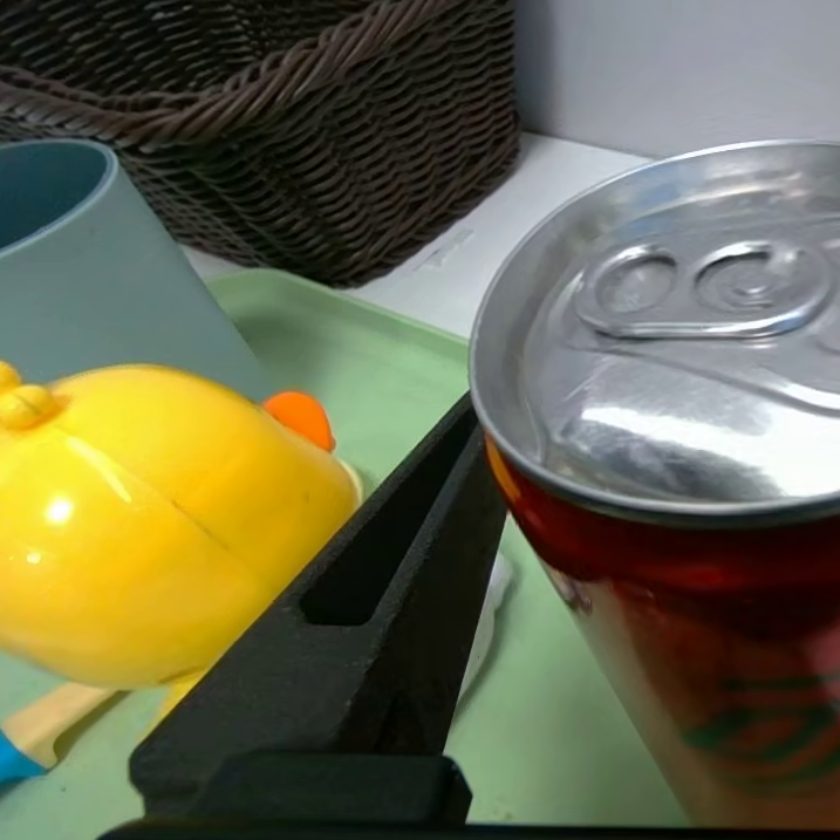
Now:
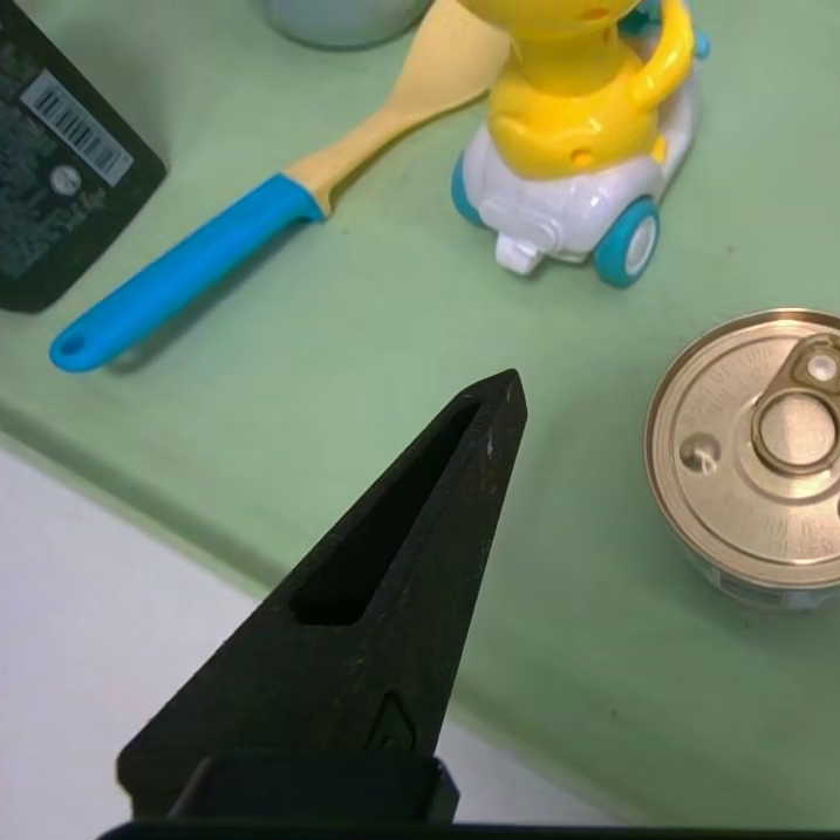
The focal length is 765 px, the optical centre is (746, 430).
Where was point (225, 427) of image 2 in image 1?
out of view
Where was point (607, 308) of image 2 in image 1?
out of view
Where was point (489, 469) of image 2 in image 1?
on the gripper
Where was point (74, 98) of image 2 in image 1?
out of view
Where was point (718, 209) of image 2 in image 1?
[508, 747]
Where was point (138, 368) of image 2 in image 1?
out of view
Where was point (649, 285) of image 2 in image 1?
out of view
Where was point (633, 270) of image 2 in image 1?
out of view
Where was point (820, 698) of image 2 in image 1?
out of view
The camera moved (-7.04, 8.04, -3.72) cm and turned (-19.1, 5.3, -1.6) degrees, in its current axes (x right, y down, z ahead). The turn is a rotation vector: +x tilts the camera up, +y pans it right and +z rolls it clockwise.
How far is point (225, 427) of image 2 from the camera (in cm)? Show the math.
Match in image 1: out of view, so can't triangulate
Depth ≈ 20.5 cm
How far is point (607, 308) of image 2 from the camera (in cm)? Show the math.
Match in image 1: out of view, so can't triangulate
Depth ≈ 22.1 cm
